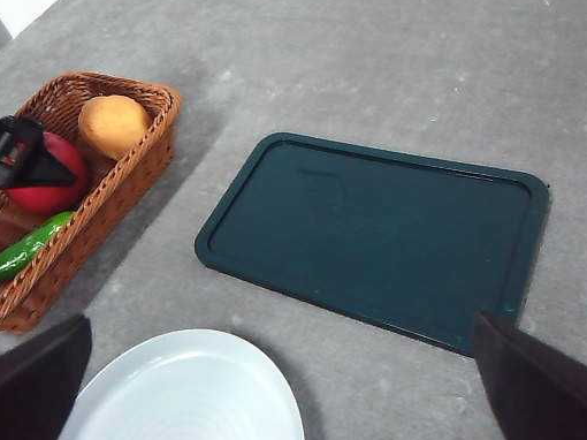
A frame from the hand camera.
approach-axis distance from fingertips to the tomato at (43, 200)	0.36m
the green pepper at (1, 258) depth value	0.47m
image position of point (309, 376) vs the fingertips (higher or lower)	lower
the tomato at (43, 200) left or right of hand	left
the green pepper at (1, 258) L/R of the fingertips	left
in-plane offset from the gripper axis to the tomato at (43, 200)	0.22m left, 0.10m down
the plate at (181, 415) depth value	0.37m
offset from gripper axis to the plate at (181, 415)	0.07m left, 0.20m down
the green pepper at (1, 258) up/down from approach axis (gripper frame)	0.14m down
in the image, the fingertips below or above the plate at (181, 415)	above
